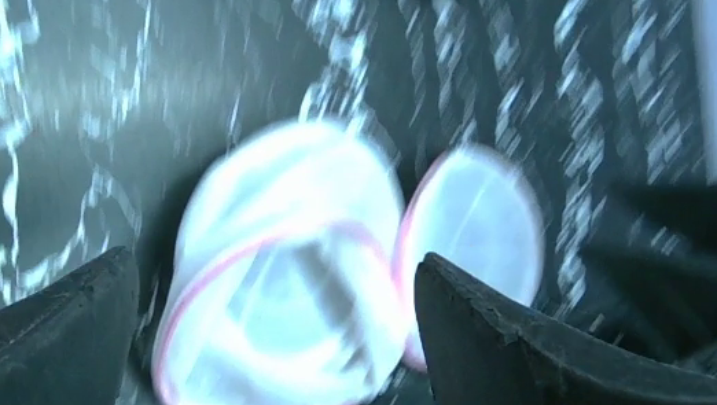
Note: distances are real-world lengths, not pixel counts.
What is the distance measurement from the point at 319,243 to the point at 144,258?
0.340 feet

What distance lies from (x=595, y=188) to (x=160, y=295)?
0.429 meters

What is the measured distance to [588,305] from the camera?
1.925 feet

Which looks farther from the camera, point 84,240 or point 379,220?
point 379,220

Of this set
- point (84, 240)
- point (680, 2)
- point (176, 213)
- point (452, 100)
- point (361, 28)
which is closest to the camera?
point (84, 240)

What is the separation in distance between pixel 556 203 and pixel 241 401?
344mm

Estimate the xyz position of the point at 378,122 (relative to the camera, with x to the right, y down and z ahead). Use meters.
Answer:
(0.013, -0.058, 0.432)

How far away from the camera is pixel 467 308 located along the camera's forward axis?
110mm

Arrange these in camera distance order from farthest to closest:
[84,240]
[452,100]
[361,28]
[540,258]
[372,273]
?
[540,258] > [452,100] > [361,28] > [372,273] > [84,240]

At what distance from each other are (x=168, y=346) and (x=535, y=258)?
1.018 ft

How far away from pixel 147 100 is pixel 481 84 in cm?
27.9

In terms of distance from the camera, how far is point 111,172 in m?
0.318

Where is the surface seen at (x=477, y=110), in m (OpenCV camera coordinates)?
(0.094, -0.075, 0.493)

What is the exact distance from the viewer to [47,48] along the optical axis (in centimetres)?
29.6

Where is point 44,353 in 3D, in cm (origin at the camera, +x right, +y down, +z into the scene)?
(-4.9, 2.4, 8.7)

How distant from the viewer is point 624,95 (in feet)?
2.036

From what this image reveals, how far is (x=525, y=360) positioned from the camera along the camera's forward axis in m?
0.086

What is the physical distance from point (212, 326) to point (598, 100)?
443 millimetres

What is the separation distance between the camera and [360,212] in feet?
1.187

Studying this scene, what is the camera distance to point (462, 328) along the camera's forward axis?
11.4cm

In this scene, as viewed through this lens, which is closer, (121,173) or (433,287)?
(433,287)

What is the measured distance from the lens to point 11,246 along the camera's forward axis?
0.287 meters

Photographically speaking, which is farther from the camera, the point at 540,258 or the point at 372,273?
the point at 540,258
